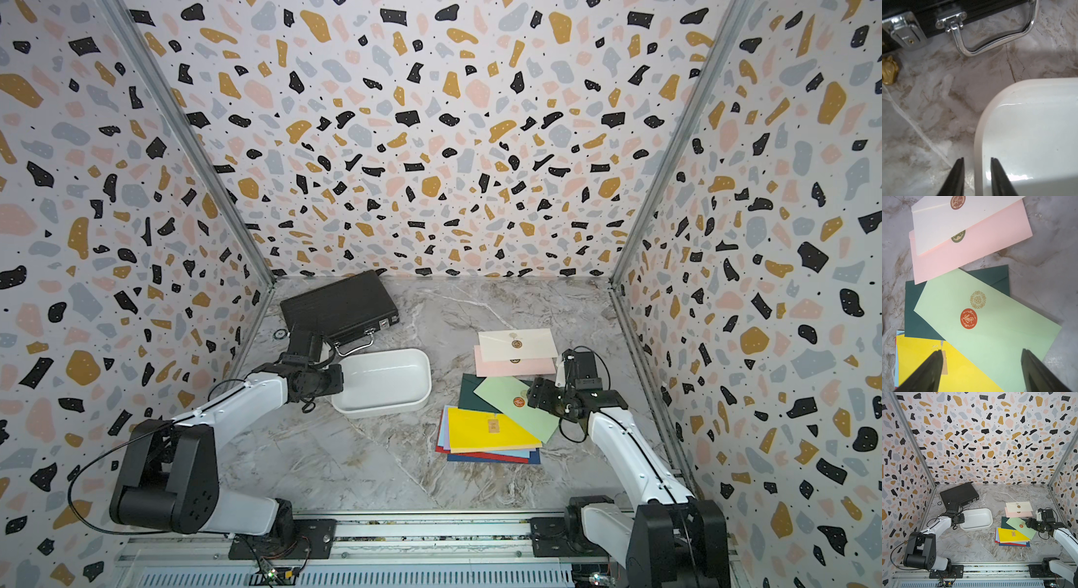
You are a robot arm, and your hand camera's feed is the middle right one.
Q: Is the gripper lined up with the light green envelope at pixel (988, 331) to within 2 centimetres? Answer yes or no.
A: No
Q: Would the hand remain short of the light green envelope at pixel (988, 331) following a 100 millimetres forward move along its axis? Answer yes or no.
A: No
